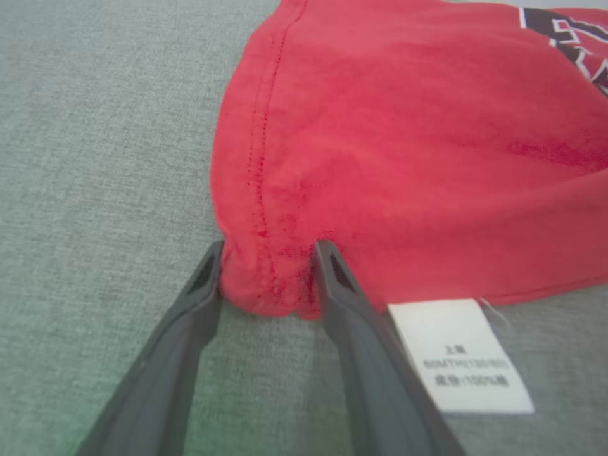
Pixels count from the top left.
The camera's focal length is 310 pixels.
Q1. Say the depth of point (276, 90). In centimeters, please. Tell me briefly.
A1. From the viewpoint of this photo, point (276, 90) is 14.1 cm away.

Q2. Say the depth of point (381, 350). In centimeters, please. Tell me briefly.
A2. From the viewpoint of this photo, point (381, 350) is 7.1 cm away.

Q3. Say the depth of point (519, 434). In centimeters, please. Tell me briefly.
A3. From the viewpoint of this photo, point (519, 434) is 9.4 cm away.

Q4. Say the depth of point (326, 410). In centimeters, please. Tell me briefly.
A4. From the viewpoint of this photo, point (326, 410) is 8.7 cm away.

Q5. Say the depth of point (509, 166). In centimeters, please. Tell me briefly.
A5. From the viewpoint of this photo, point (509, 166) is 14.3 cm away.

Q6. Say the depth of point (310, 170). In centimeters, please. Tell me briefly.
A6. From the viewpoint of this photo, point (310, 170) is 12.3 cm away.

